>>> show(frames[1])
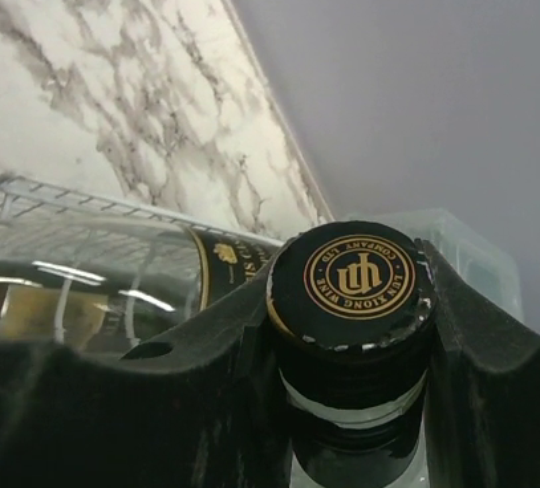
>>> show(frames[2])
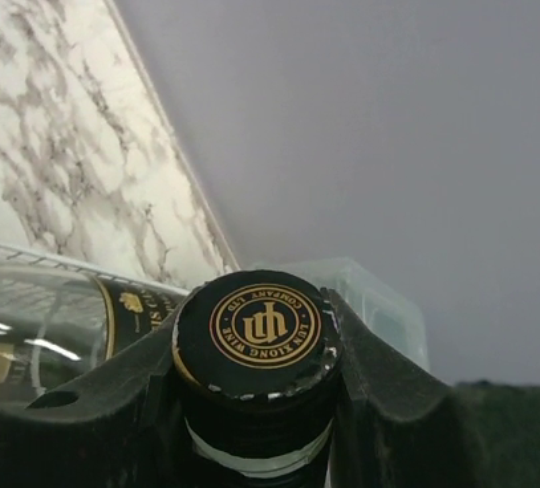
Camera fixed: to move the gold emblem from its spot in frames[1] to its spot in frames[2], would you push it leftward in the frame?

yes

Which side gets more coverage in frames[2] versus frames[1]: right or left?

right

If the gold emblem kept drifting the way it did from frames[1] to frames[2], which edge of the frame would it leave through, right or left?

left

